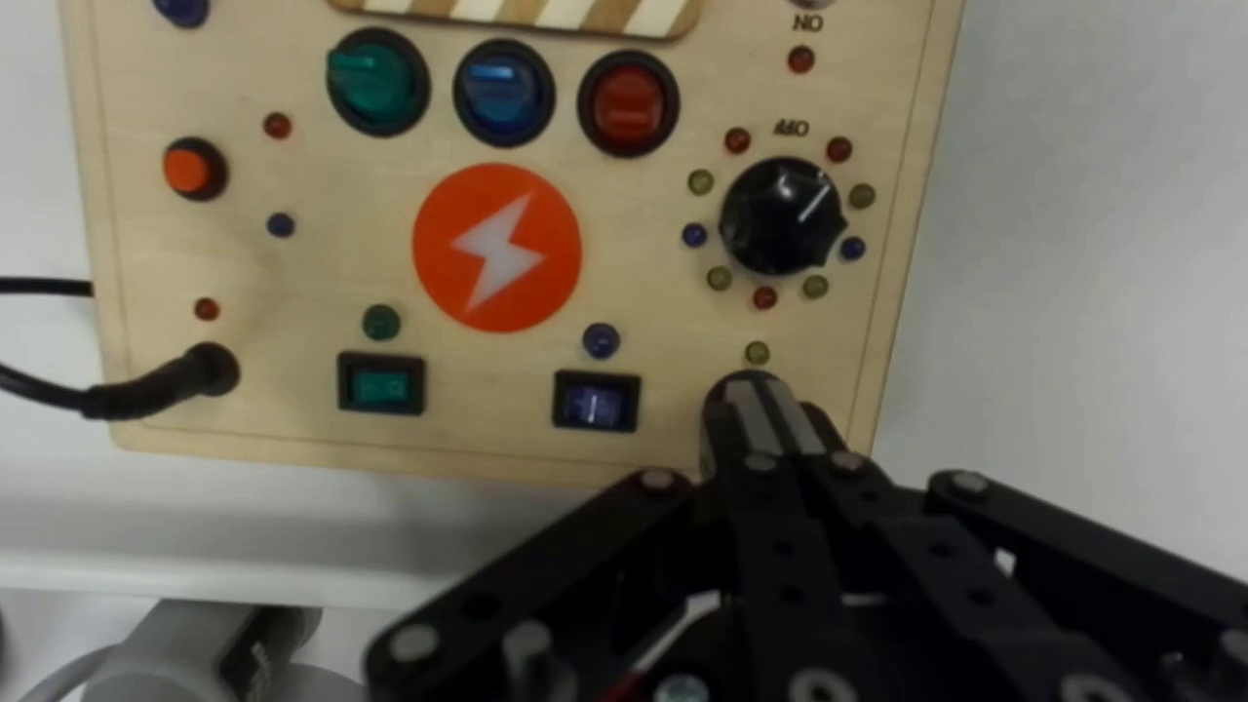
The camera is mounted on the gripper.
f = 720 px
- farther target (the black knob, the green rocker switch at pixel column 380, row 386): The green rocker switch.
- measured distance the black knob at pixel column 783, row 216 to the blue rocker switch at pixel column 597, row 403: 0.06 m.
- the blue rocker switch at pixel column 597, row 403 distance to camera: 0.17 m.
